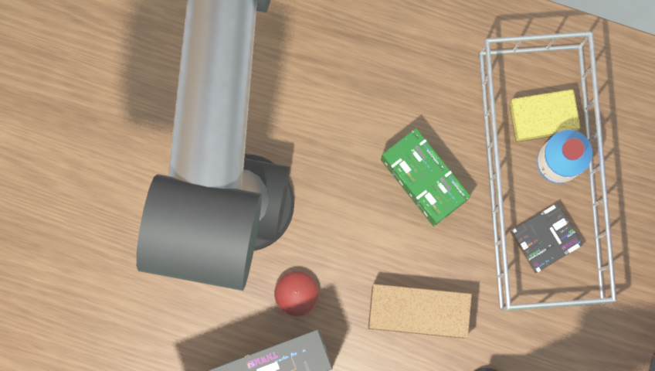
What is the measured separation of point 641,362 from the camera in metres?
2.264

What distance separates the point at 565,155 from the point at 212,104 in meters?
0.634

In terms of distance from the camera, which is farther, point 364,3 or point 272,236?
point 364,3

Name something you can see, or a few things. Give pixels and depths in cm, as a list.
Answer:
- bottle [564, 156]: 216.4 cm

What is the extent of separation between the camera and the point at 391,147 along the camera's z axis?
7.316 feet

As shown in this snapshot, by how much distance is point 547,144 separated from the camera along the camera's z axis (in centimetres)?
220.1

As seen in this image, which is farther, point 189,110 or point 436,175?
point 436,175

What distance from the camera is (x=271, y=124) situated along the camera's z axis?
230.5 cm

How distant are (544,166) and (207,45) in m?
0.672

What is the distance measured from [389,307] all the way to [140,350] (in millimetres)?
382

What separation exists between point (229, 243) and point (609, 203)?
0.840 meters

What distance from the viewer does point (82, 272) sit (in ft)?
7.488

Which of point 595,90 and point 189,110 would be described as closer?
point 189,110

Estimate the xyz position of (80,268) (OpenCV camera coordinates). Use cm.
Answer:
(-36.8, 12.4, 228.3)

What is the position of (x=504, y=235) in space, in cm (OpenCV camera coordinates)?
(25.3, 7.1, 218.2)

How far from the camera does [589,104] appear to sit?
2249 mm

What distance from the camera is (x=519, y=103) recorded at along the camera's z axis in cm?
226.7

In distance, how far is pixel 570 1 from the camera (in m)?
3.259
